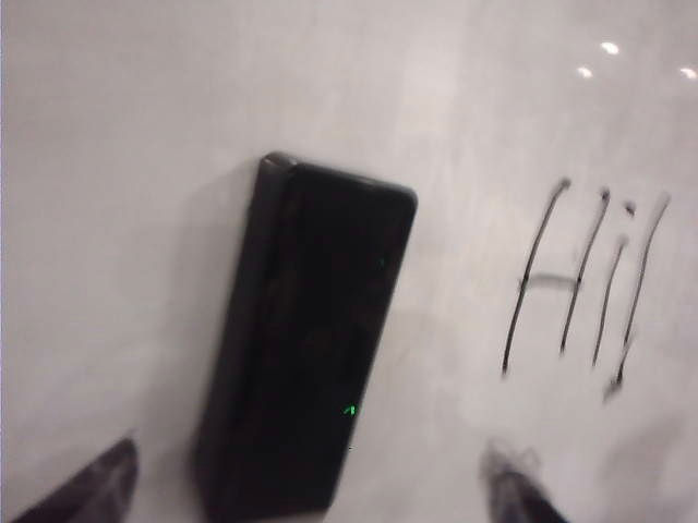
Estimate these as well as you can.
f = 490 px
point-to-point distance the glossy whiteboard @ x=142, y=98–the black whiteboard eraser @ x=305, y=338	8.2 cm.
distance camera to the black whiteboard eraser @ x=305, y=338	15.2 cm.
depth at the glossy whiteboard @ x=142, y=98	13.5 cm.
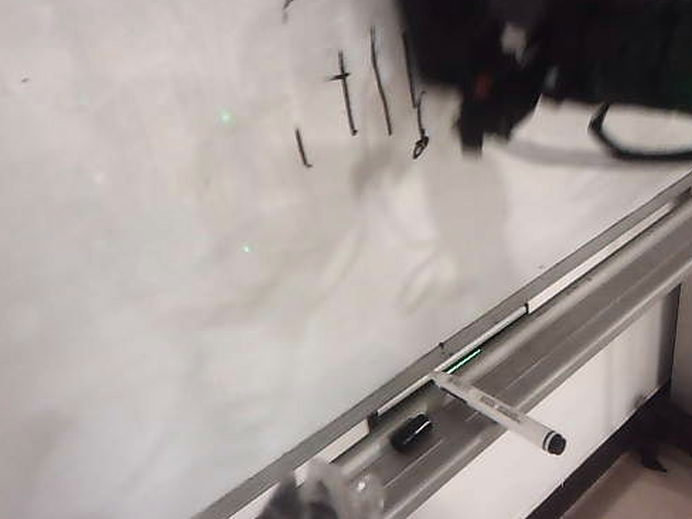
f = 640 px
point-to-point distance the whiteboard @ x=109, y=256–the ledge @ x=604, y=310	45.0 cm.
distance camera to the whiteboard @ x=109, y=256	32.3 cm.
depth at the ledge @ x=604, y=310	59.2 cm.
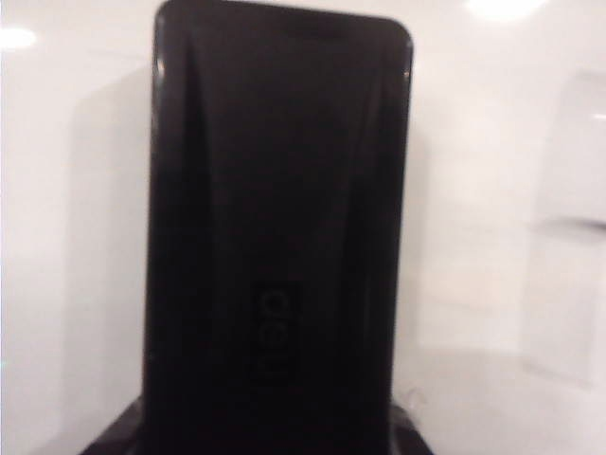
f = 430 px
point-to-point distance the black eraser @ x=279, y=228–the spot at pixel x=203, y=210	1.4 cm.
distance camera to the spot at pixel x=203, y=210	7.6 cm.
depth at the black eraser @ x=279, y=228	7.9 cm.
